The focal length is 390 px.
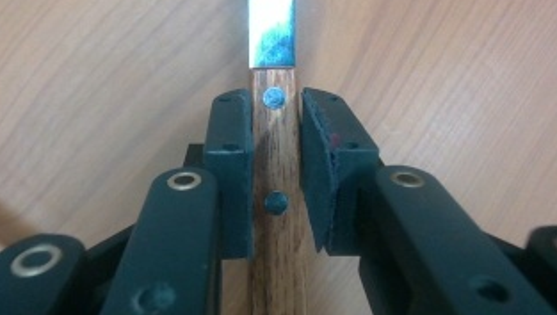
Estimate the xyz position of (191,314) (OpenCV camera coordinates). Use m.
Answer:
(-0.011, 0.020, 0.049)

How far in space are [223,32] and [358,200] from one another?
0.089 metres

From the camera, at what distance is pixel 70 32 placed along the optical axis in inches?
5.36

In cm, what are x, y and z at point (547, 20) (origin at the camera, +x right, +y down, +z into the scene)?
(11.1, -5.7, 16.4)

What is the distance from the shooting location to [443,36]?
15.5 centimetres

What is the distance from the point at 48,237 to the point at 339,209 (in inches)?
2.28

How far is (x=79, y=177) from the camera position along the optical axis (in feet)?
0.431

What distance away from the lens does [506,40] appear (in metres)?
0.160

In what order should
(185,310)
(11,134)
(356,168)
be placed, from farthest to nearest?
(11,134) > (356,168) > (185,310)

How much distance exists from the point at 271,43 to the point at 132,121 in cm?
5.9

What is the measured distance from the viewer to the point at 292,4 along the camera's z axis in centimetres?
11.7

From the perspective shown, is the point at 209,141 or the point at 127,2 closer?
the point at 209,141

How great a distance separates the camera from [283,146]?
0.111 metres

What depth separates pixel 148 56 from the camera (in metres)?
0.139

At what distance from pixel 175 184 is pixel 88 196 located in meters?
0.073

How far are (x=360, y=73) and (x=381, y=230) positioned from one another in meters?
0.086

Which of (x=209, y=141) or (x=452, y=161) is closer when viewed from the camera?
(x=209, y=141)

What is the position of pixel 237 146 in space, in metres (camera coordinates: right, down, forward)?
(-0.009, -0.002, 0.084)

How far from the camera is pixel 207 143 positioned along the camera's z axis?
85mm

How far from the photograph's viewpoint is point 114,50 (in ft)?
0.453

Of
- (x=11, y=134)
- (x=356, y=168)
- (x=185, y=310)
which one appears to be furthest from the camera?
(x=11, y=134)

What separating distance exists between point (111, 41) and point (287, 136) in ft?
0.259

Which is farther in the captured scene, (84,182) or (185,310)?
(84,182)
